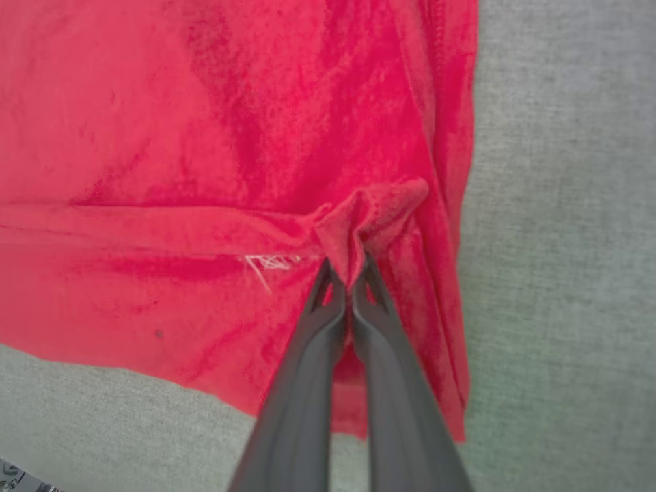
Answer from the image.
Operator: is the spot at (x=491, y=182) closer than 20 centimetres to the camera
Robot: yes
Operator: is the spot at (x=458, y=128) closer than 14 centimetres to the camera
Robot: yes
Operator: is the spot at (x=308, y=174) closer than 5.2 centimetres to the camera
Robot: no
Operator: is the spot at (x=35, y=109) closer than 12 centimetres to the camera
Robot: no
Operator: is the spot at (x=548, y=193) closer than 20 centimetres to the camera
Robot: yes
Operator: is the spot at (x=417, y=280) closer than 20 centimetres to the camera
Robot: yes
